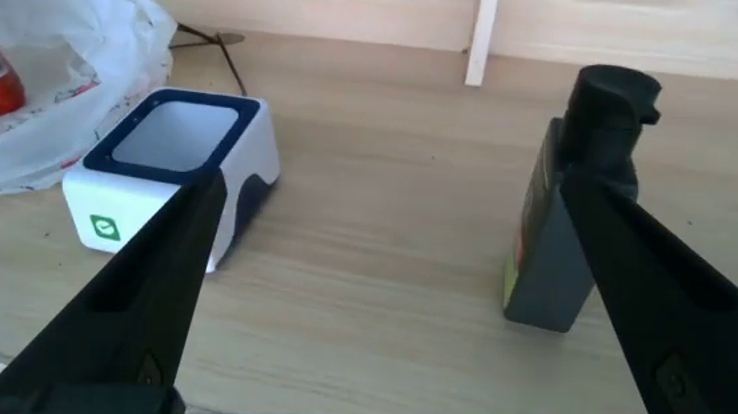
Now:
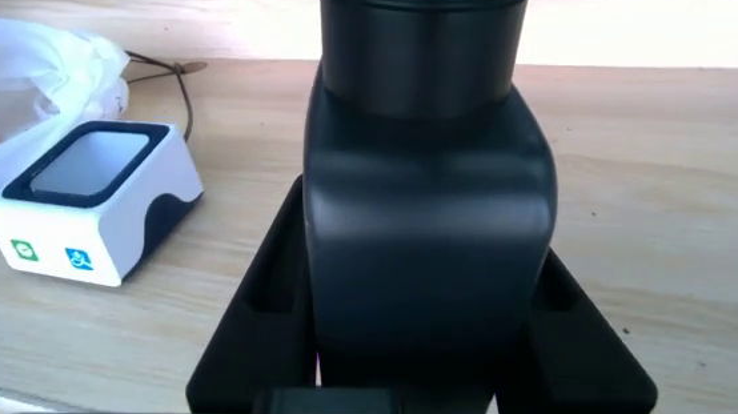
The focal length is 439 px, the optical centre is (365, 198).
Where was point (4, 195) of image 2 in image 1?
[86, 165]
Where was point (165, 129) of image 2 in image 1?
[256, 105]
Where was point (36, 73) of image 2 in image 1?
[71, 32]
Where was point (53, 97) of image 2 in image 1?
[91, 59]
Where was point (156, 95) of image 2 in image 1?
[197, 65]
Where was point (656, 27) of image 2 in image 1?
[720, 36]
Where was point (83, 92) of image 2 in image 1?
[130, 56]
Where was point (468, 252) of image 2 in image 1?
on the gripper
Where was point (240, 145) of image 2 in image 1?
[303, 126]
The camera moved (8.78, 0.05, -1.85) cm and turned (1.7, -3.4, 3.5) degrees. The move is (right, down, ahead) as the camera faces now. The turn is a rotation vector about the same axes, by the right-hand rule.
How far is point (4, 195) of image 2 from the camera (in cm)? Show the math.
In image 1: (86, 165)
Lens distortion: small
Without the rotation = (86, 165) rotated by (-1.7, 3.4, -3.5) degrees = (121, 195)
Shift in x = 121 − 4 = 117 px
Pixels from centre = 121 − 365 = -244 px
Depth = (focal length × move right − pixels from centre × move ahead) ÷ shift = (439 × 8.78 − (-244) × (-1.85)) ÷ 117 = (3854.42 − 451.4) ÷ 117 = 3403.02 ÷ 117 = 29.1 cm
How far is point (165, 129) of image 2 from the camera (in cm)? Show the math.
In image 1: (256, 105)
Lens distortion: small
Without the rotation = (256, 105) rotated by (-1.7, 3.4, -3.5) degrees = (279, 126)
Shift in x = 279 − 165 = 114 px
Pixels from centre = 279 − 365 = -86 px
Depth = (focal length × move right − pixels from centre × move ahead) ÷ shift = (439 × 8.78 − (-86) × (-1.85)) ÷ 114 = (3854.42 − 159.1) ÷ 114 = 3695.32 ÷ 114 = 32.4 cm
